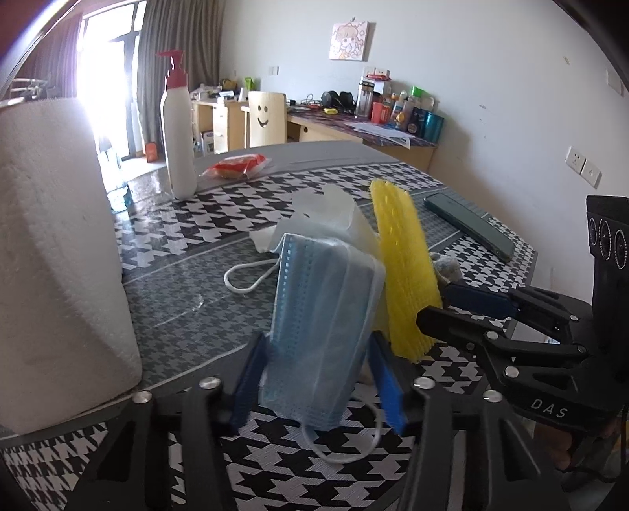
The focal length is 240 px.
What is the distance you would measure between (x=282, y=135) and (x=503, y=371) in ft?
3.671

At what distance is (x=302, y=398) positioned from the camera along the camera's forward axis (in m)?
0.108

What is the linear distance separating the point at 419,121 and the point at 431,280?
1.154 meters

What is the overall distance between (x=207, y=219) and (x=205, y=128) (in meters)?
2.461

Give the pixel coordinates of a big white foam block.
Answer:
(51, 256)

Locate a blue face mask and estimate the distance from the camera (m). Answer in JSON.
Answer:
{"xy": [326, 298], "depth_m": 0.107}

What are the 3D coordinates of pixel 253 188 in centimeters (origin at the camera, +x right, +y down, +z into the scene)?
(-8.5, -11.5, 30.7)

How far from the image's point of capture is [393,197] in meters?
0.127

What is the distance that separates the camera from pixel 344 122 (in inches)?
33.64

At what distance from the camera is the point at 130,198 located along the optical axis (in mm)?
259

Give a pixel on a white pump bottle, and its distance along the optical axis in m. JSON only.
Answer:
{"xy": [178, 137], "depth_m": 0.217}

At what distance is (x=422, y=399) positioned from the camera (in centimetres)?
6.7

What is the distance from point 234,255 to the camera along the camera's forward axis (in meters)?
0.209

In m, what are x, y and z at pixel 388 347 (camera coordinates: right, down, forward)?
(0.031, 0.032, 0.100)

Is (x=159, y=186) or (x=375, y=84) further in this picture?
(x=375, y=84)

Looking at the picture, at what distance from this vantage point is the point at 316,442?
111 millimetres

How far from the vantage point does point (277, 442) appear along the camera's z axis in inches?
4.25

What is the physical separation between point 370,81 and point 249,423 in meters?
1.347

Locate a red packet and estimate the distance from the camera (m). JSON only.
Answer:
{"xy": [236, 164], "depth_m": 0.315}

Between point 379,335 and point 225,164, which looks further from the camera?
point 225,164

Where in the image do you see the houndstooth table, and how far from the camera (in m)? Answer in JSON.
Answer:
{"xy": [219, 220], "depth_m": 0.246}

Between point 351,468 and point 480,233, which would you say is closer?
point 351,468

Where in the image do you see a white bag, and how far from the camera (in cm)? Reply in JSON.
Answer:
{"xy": [333, 212], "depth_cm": 12.4}
